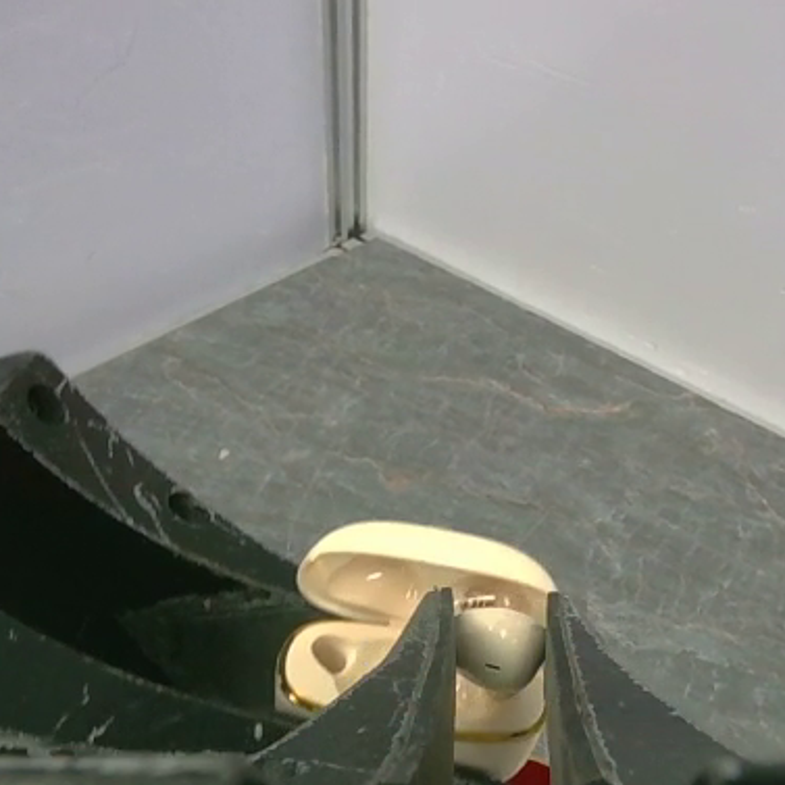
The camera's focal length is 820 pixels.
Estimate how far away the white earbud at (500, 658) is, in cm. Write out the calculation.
True span ≈ 1.5 cm
Edge pixels: (500, 606), (500, 692)
Apparent span = 692 - 606 = 86 px
Depth = focal length * true span / apparent span = 820 * 1.5 / 86 = 14.3 cm
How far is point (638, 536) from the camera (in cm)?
58.4
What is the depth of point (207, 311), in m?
0.72
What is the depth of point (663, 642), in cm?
51.9
